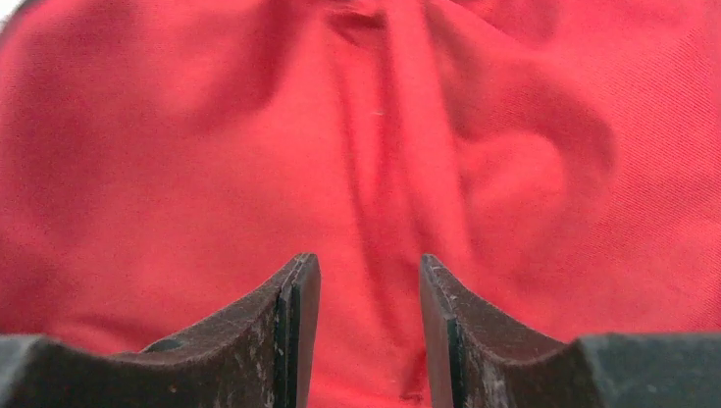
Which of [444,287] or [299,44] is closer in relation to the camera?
[444,287]

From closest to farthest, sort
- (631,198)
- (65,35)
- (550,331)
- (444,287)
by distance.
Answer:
(444,287), (65,35), (631,198), (550,331)

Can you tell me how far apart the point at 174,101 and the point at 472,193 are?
5.99 inches

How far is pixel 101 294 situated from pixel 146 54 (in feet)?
0.398

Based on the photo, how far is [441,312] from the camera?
9.0cm

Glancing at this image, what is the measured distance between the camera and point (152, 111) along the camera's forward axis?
206 mm

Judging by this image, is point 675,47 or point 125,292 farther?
point 125,292

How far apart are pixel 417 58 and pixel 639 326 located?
0.183 m

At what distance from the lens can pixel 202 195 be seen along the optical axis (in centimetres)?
22.3

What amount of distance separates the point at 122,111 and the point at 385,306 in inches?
6.39

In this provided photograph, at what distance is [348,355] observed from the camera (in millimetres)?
240

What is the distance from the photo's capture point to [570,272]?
21.9cm

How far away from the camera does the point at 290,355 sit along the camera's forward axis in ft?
0.330

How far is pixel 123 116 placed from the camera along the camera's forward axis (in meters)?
0.202

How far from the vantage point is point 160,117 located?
20.8 centimetres

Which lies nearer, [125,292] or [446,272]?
[446,272]

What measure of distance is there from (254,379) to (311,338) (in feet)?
0.180

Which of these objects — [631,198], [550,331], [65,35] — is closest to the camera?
[65,35]

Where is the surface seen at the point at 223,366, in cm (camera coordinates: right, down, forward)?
(-2.0, 2.3, 6.2)

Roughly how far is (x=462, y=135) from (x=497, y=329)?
0.147m

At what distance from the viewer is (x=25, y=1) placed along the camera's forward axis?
0.176 meters

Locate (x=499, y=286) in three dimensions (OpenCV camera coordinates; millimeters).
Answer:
(75, 45, 224)

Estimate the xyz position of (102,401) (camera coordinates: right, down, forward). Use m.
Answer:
(-0.025, 0.019, 0.041)
